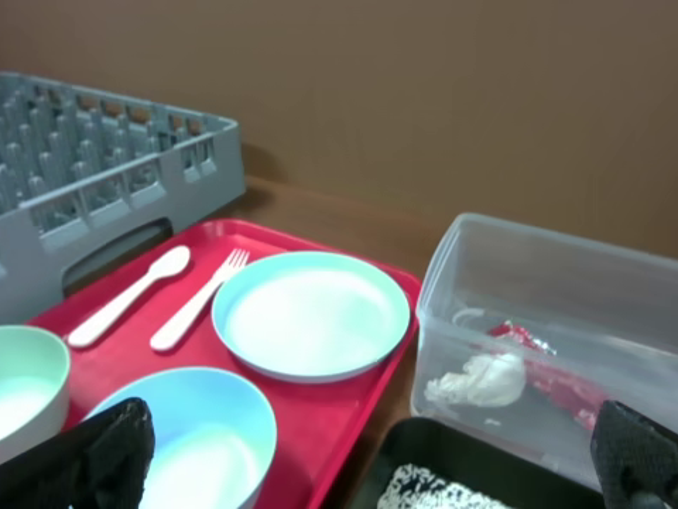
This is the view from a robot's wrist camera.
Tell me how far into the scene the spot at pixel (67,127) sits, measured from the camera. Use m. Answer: 0.65 m
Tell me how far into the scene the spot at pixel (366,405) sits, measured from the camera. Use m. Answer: 0.35 m
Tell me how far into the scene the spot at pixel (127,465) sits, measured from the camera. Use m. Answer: 0.09 m
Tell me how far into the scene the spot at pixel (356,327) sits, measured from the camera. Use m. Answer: 0.43 m
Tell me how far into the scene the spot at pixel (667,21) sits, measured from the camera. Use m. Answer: 0.43 m
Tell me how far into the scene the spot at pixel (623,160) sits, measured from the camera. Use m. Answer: 0.51 m
